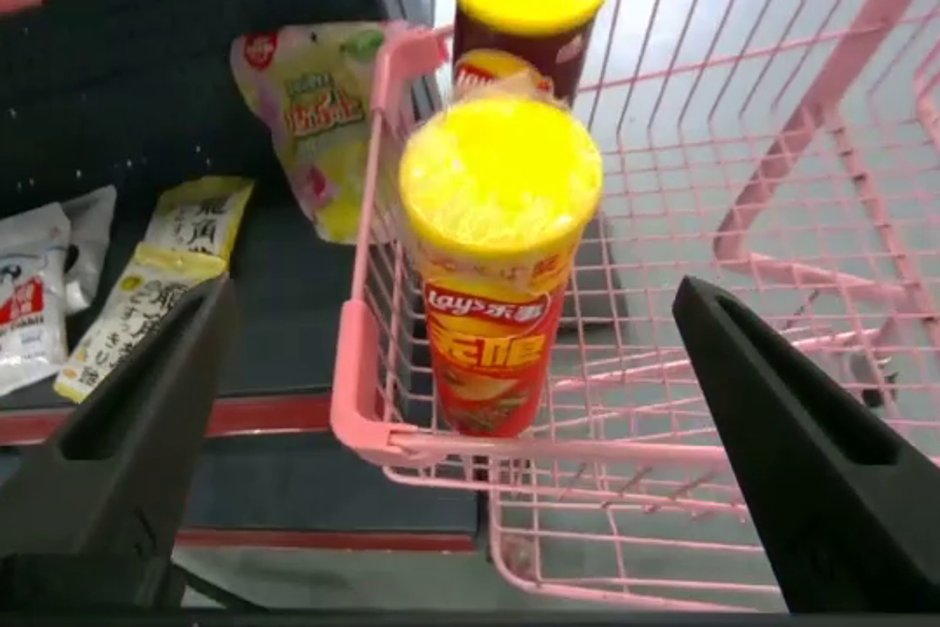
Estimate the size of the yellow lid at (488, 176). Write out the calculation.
Physical size: about 6.5 cm
Endpoints: (401, 176), (601, 176)
Apparent size = 601 - 401 = 200 px
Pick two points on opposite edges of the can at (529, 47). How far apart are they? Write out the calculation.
Physical size: about 6.3 cm
Endpoints: (453, 41), (585, 52)
Apparent size = sqrt((585 - 453)^2 + (52 - 41)^2) = 132 px
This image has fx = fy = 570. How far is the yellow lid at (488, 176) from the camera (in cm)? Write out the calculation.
Depth = focal length * physical size / apparent size = 570 * 6.5 / 200 = 18.5 cm
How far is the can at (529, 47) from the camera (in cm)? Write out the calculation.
Depth = focal length * physical size / apparent size = 570 * 6.3 / 132 = 27.2 cm
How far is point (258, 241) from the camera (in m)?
0.636
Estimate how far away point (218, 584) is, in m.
0.988
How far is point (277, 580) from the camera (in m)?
0.962
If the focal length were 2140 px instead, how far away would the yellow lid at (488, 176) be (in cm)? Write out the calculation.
Depth = focal length * physical size / apparent size = 2140 * 6.5 / 200 = 69.5 cm
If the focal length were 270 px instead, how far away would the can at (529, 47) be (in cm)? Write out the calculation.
Depth = focal length * physical size / apparent size = 270 * 6.3 / 132 = 12.9 cm
